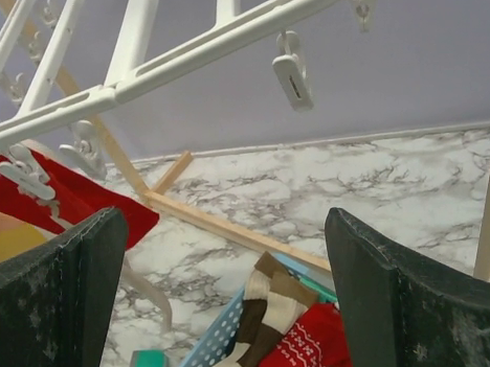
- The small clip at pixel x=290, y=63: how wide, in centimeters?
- roughly 1.8 cm
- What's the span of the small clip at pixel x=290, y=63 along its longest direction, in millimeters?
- It's 51 mm long.
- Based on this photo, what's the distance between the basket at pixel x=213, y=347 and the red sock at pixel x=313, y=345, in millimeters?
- Around 131 mm, point to point.
